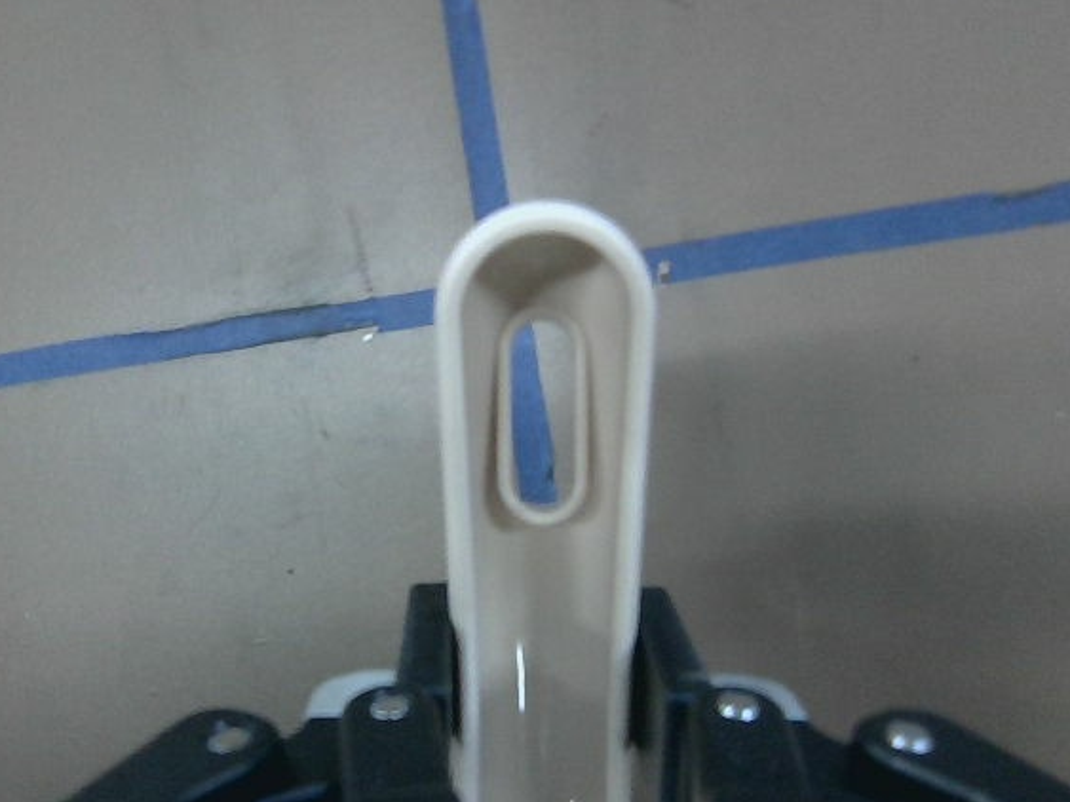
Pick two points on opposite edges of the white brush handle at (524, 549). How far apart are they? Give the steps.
Physical size ≈ 3.0 cm
Opposite edges: (449, 549), (639, 549)
Apparent size = 639 - 449 = 190 px
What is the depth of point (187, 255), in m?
0.254
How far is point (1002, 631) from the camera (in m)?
0.212
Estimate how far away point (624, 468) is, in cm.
14.2
